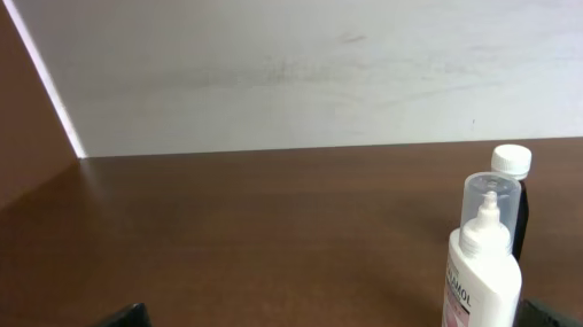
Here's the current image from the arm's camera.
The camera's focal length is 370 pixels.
Suppose the picture is drawn on a screen starting at its bottom row. Which shows up first, the dark bottle near x=512, y=155 or the white bottle near x=484, y=274?
=> The white bottle
If the gripper pushed the dark bottle near x=512, y=155 sideways away from itself, which way would the dark bottle near x=512, y=155 slide, left or right, from the camera's view?
=> Right
Which way, right or left, should a helper shove the white bottle near x=484, y=274, as seen by the camera, so the gap between it and the gripper shrinks?
=> Left
